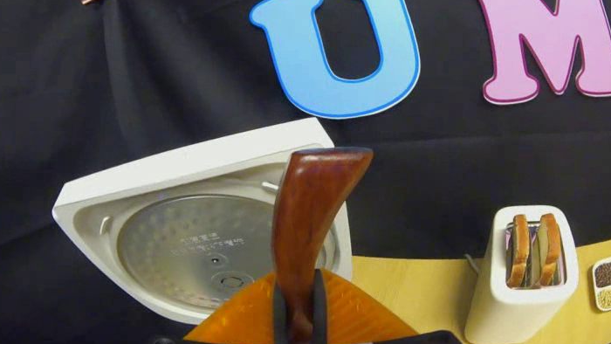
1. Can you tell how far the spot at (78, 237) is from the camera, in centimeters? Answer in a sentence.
Looking through the camera, the spot at (78, 237) is about 16.1 cm away.
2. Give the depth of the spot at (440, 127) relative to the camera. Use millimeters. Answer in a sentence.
The depth of the spot at (440, 127) is 479 mm.
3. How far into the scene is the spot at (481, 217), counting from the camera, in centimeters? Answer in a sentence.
The estimated depth of the spot at (481, 217) from the camera is 52.3 cm.
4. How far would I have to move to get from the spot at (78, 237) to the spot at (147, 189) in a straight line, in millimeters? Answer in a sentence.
The vector from the spot at (78, 237) to the spot at (147, 189) has a length of 97 mm.
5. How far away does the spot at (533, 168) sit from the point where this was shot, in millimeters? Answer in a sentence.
Relative to the camera, the spot at (533, 168) sits at a depth of 424 mm.
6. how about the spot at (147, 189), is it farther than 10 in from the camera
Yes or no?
No.
